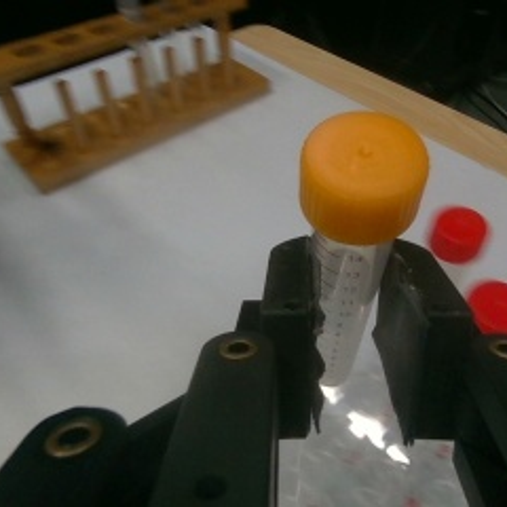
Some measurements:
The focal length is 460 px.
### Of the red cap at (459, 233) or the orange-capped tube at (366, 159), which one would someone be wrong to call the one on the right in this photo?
the orange-capped tube

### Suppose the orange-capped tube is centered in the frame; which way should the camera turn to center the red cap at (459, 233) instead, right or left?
right

